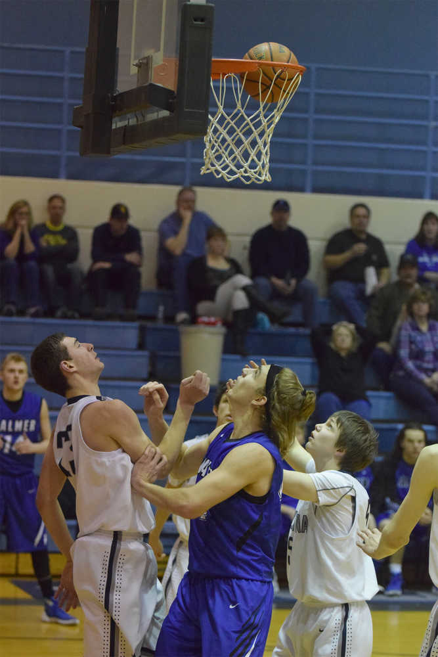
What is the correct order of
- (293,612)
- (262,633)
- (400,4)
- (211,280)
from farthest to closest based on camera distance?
(400,4), (211,280), (293,612), (262,633)

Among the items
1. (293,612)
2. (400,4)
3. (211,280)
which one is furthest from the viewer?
(400,4)

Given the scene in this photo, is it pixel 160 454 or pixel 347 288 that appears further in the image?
pixel 347 288

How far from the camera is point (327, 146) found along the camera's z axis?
2320 centimetres

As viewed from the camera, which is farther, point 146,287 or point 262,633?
point 146,287

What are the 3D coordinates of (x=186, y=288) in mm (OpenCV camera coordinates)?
(-365, -451, 19156)

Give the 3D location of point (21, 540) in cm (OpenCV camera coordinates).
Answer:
(-151, 161, 1285)

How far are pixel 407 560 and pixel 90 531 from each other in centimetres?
865

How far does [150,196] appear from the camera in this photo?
69.6ft

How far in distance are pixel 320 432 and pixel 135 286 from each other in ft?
37.6

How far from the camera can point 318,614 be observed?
23.4 feet

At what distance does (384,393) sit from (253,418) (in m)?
11.7

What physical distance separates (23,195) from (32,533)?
27.9ft

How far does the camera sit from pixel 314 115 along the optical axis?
22375 millimetres

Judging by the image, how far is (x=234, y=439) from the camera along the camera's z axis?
21.1ft

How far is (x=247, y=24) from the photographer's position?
21297 millimetres

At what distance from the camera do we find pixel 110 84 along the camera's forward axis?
748cm

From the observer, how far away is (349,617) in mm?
7062

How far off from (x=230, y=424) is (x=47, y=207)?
44.2 feet

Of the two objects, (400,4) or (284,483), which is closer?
(284,483)

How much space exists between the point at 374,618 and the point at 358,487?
5.61 m

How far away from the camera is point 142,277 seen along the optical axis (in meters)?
21.1

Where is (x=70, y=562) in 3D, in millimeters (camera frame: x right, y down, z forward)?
(-619, 974, 7043)
